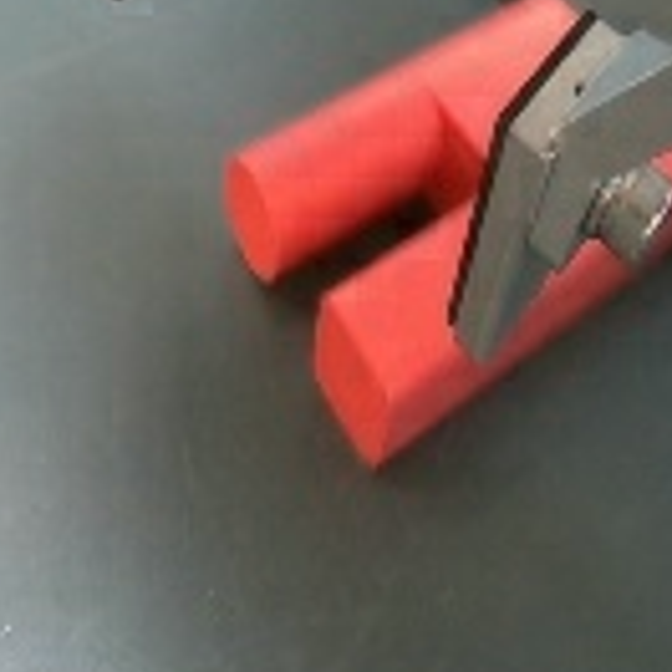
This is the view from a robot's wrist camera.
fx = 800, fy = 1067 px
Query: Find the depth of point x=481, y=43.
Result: 20.6 centimeters
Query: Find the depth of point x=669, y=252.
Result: 21.1 centimeters
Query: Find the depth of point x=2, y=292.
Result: 18.2 centimeters
